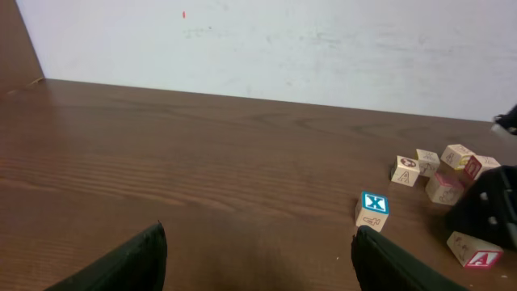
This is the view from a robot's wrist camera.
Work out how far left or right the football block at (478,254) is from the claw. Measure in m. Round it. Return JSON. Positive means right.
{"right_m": 0.22}
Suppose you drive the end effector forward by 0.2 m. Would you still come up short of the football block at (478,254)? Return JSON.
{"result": false}
